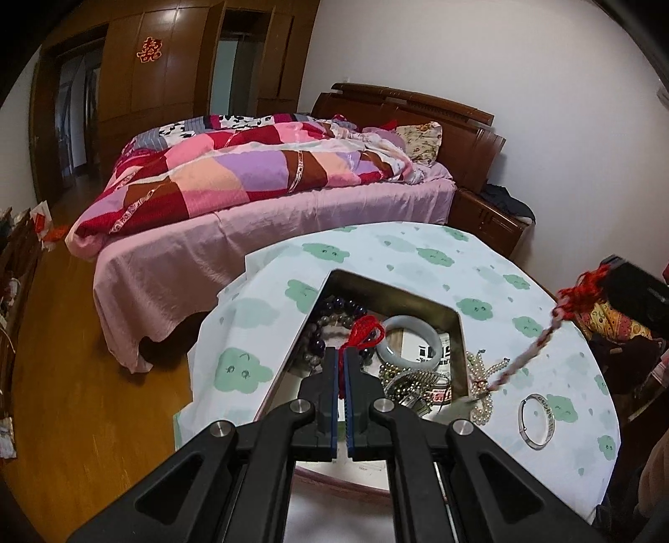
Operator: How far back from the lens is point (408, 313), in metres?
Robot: 0.277m
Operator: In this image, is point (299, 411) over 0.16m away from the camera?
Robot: no
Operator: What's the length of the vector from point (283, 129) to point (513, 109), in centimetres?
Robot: 162.4cm
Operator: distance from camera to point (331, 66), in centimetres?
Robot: 222.2cm
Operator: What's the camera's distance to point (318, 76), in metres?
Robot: 2.419m
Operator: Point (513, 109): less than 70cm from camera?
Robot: no
